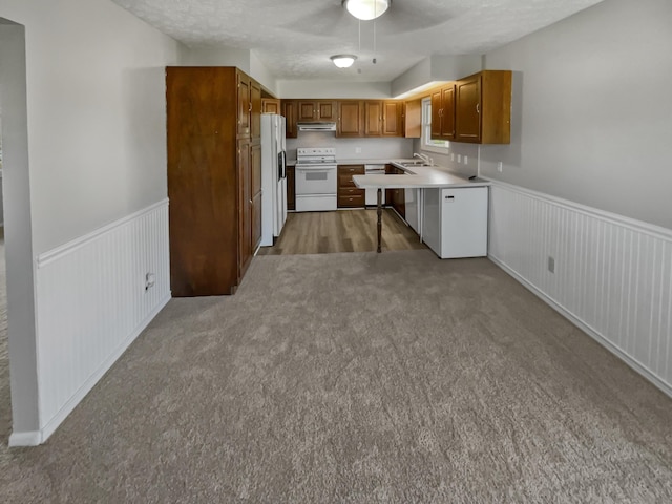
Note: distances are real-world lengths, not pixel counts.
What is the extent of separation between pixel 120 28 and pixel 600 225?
352 cm

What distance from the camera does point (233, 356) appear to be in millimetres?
3352

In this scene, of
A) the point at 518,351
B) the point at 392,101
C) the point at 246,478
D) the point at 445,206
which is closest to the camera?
the point at 246,478

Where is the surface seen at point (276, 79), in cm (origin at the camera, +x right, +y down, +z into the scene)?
(-101, -294, 873)

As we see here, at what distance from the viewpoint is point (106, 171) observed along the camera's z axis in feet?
10.4

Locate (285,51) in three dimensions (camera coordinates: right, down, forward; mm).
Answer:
(-577, -2268, 5812)

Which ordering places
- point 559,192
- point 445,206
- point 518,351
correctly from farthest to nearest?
1. point 445,206
2. point 559,192
3. point 518,351

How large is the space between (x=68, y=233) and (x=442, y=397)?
2.16 m

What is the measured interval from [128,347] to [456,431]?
7.39ft

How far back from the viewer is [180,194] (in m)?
4.46

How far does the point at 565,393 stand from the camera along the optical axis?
2.81 metres

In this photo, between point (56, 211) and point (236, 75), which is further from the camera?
point (236, 75)

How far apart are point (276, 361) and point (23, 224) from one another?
64.2 inches

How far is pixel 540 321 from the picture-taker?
393 cm

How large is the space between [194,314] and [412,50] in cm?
377

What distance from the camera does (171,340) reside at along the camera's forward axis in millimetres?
3619

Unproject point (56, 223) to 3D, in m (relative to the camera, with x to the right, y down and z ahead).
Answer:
(-1.38, -0.14, 2.53)

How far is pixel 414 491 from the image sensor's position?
2004 millimetres

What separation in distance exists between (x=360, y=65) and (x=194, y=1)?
12.4ft

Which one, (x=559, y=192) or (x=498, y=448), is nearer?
(x=498, y=448)

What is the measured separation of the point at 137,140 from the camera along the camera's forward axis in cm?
370

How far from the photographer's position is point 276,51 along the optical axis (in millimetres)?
5805

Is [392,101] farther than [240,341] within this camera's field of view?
Yes
